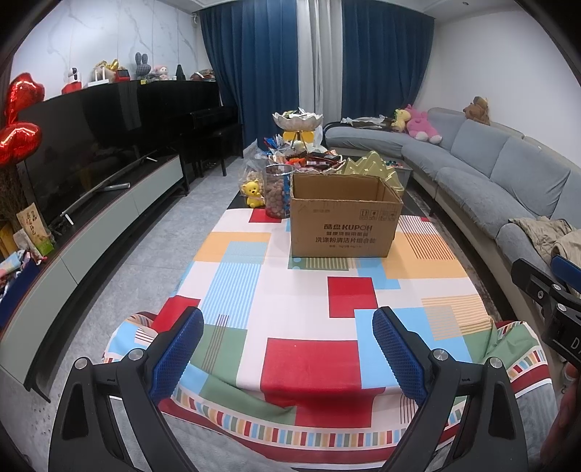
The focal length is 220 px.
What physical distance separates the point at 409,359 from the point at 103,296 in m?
1.389

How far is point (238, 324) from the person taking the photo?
0.375 m

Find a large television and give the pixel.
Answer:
(90, 155)

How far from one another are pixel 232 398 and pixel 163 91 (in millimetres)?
2106

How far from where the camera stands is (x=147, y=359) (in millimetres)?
65

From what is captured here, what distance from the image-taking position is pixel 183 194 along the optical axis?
1.854 meters

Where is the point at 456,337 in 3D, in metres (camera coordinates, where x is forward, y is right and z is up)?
(0.310, 0.323, -0.173)

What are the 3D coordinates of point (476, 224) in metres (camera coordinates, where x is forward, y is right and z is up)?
(0.845, 0.977, 0.117)

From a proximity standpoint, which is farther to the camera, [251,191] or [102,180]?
[102,180]

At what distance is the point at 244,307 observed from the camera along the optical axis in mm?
405

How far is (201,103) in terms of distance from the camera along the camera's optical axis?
6.744ft

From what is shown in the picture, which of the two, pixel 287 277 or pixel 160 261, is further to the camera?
pixel 160 261

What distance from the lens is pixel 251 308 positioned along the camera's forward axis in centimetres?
40.3

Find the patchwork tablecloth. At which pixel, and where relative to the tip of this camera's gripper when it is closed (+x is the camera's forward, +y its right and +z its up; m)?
[301, 301], offset (0.285, 0.026, -0.069)

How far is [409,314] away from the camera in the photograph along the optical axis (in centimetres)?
37.1

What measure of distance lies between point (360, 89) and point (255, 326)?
295.5cm

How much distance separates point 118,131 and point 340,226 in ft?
5.638

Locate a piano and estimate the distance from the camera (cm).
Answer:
(203,123), 167.1 cm

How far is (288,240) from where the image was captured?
570 millimetres

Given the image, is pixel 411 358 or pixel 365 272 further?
pixel 365 272

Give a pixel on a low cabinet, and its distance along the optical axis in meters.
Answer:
(108, 232), 0.959 meters
